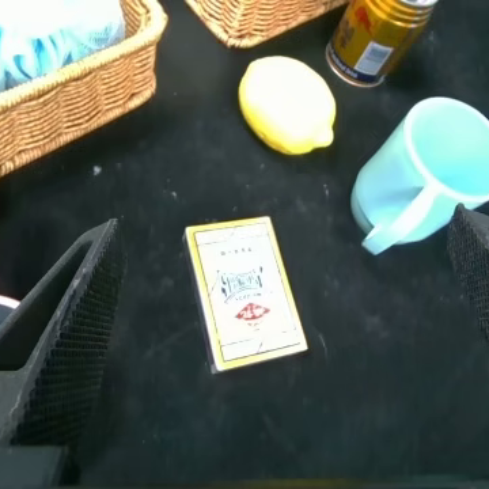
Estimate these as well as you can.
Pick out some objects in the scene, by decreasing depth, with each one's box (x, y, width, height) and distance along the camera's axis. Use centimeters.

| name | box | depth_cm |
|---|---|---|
| gold beverage can | [326, 0, 111, 87] | 37.5 |
| yellow lemon | [239, 56, 97, 99] | 32.5 |
| white yellow card box | [185, 217, 122, 155] | 28.5 |

